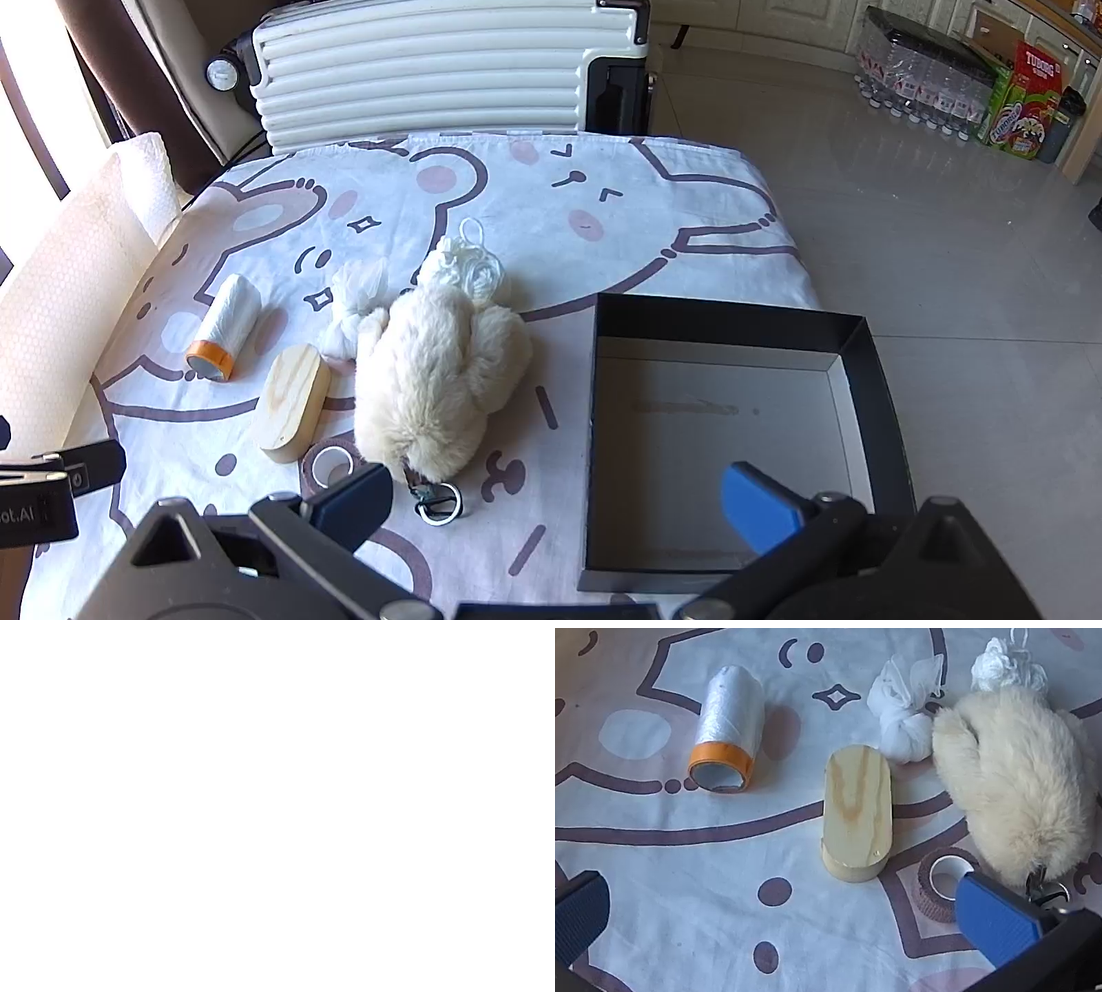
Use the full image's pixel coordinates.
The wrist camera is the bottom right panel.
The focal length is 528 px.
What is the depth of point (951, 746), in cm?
33.9
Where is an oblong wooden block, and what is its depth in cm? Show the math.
Position in the image: (856, 815)
Opposite edges: (823, 812), (893, 816)
Span in pixels = sqrt((893 - 823)^2 + (816 - 812)^2) = 70 px
Real span: about 4.5 cm
Depth = focal length * real span / span in pixels = 528 * 4.5 / 70 = 33.9 cm
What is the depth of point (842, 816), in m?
0.33
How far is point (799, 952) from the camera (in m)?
0.30
